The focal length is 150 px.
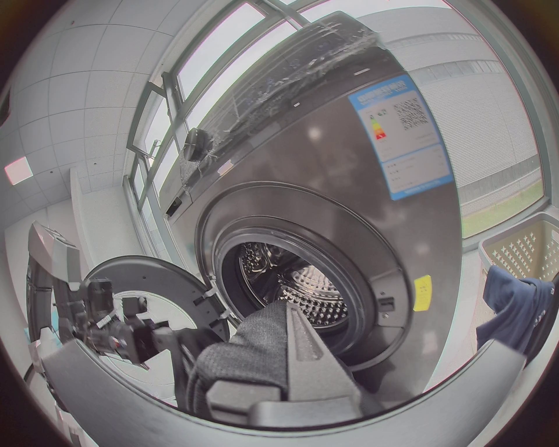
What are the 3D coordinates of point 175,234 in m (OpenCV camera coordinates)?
(-0.312, 0.034, 0.396)

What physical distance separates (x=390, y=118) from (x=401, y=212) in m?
0.089

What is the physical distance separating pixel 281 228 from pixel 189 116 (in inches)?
75.69

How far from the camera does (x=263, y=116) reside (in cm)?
15.4

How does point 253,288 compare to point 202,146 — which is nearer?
point 202,146

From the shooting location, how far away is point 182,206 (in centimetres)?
31.4

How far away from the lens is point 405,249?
0.423 feet

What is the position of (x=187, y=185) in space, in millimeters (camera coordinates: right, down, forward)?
(-185, -75, 267)

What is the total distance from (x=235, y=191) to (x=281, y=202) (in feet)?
0.258

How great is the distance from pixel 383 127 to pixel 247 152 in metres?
0.158

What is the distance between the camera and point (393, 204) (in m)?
0.124

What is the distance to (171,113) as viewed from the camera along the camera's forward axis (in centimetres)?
123.6

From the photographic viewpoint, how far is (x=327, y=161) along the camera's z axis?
144 mm

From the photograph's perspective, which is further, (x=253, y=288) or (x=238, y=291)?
(x=253, y=288)

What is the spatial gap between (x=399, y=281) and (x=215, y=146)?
0.304 m

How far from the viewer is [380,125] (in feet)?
0.352

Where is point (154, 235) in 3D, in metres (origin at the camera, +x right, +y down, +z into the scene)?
(-2.770, 0.278, 2.748)

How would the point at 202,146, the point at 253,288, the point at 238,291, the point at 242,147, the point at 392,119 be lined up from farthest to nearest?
the point at 253,288 > the point at 238,291 > the point at 202,146 > the point at 242,147 > the point at 392,119

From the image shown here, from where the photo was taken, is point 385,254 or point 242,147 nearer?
point 385,254

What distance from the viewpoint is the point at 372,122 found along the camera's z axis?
110mm

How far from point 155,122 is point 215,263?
2.664m

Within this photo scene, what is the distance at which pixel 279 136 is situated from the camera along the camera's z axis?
0.158 meters

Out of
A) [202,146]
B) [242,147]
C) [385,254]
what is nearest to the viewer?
[385,254]
